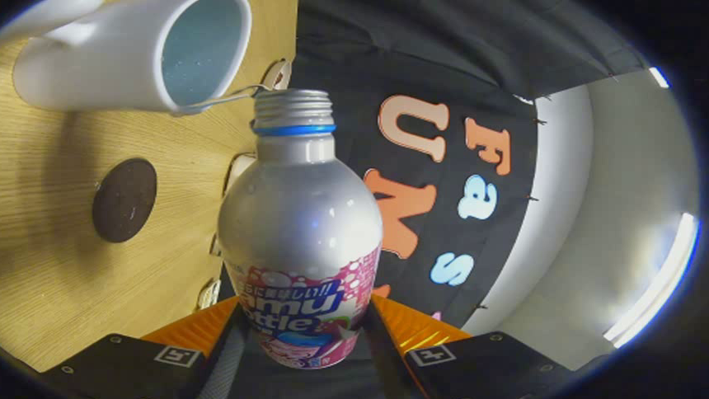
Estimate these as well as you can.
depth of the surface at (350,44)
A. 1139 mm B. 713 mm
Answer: B
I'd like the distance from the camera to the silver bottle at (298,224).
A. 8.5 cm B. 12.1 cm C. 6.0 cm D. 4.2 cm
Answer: A
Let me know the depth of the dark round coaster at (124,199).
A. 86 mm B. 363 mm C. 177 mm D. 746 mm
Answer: C
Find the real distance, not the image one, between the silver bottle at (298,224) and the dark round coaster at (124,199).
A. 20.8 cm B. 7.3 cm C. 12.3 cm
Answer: A
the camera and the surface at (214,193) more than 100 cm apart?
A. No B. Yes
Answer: A
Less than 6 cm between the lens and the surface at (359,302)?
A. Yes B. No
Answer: B
